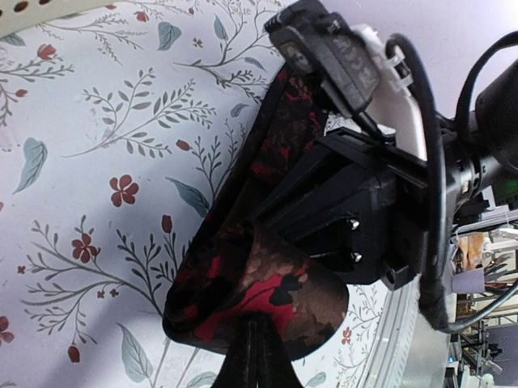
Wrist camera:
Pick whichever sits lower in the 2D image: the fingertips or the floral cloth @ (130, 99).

The fingertips

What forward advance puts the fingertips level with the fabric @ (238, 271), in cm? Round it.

1cm

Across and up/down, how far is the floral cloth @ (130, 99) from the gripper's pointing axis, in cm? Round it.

7cm to the left; 7cm up

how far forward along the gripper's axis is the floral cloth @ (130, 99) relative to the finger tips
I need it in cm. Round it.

9cm

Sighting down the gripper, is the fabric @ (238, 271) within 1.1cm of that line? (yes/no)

No

